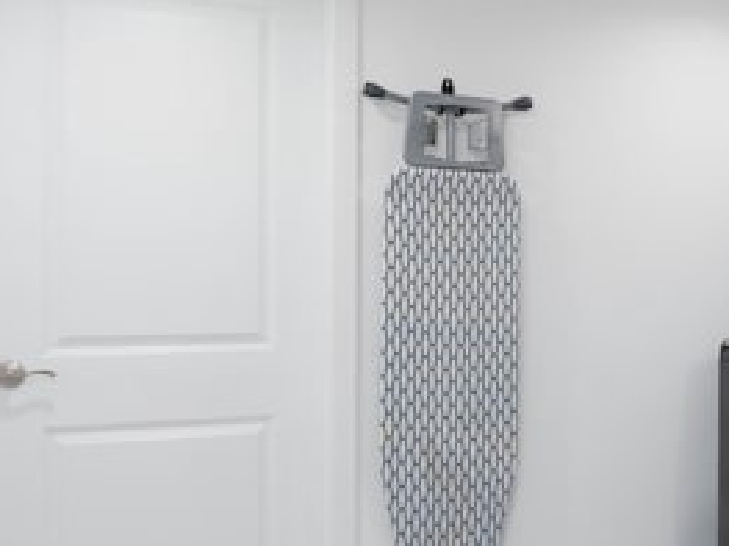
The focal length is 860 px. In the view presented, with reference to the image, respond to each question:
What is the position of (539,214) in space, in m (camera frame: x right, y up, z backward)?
(0.52, 0.17, -2.51)

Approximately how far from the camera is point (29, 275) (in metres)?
2.39

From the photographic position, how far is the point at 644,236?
8.42ft

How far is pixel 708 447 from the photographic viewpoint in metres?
2.59

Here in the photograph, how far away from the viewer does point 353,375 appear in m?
2.42

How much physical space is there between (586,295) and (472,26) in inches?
34.0

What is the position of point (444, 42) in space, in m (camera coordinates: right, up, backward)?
(0.24, 0.66, -2.48)

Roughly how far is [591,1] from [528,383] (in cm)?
118

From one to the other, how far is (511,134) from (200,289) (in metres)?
0.97

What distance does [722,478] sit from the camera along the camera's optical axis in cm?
238

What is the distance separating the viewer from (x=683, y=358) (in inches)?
102

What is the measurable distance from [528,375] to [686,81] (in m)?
1.06

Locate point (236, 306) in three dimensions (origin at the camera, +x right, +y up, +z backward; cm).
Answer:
(-33, -9, -246)

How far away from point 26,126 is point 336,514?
1278mm

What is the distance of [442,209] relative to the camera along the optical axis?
2436 millimetres

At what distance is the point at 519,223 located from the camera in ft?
8.16

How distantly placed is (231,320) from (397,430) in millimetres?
544

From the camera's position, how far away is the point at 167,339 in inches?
95.9
